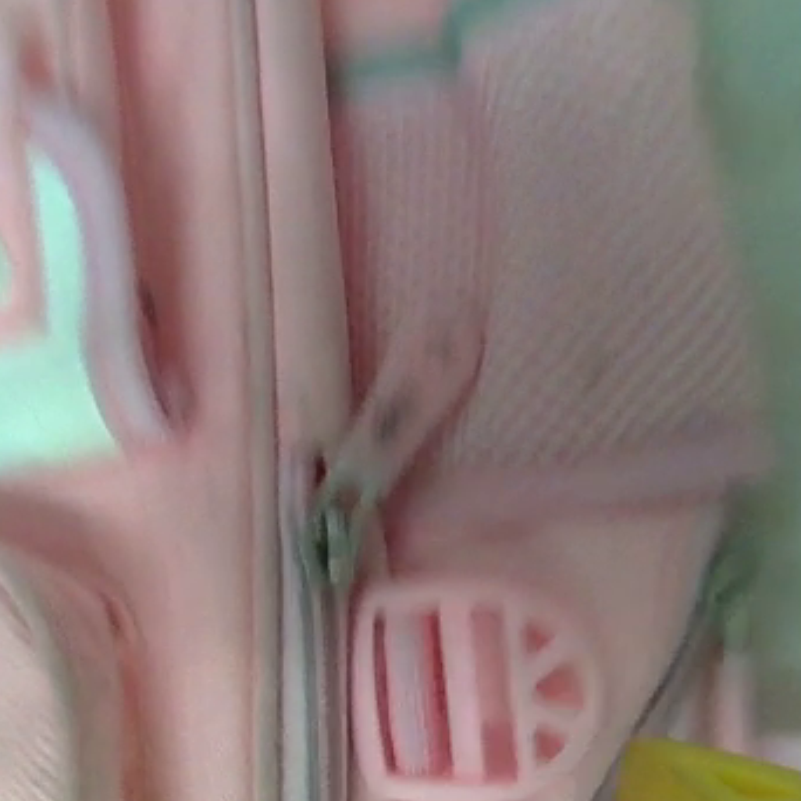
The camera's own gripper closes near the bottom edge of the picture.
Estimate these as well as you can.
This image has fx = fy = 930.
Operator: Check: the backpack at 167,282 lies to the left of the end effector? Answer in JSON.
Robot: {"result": true}
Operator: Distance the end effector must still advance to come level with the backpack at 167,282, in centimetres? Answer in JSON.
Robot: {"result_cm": 8.3}
